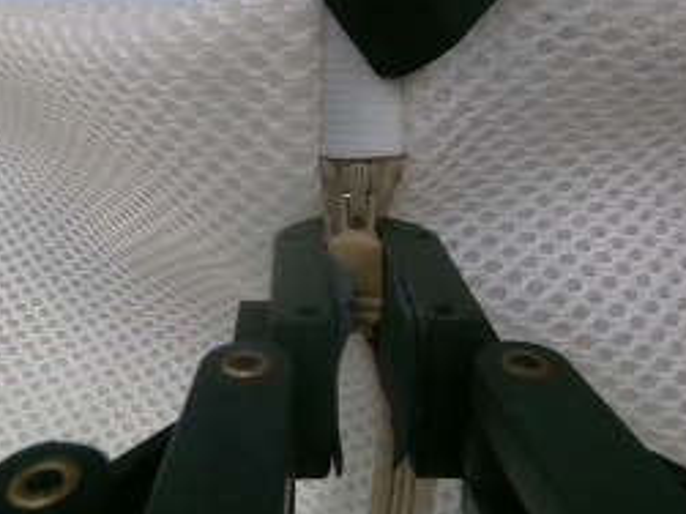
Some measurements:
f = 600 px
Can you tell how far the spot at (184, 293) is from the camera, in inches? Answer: 6.3 in.
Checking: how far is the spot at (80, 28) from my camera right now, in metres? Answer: 0.123 m.
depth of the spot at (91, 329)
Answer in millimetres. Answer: 160 mm.
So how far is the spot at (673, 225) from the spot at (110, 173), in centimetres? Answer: 12.3 cm.
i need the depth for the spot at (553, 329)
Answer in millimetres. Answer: 106 mm.
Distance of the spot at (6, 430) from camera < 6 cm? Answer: No.
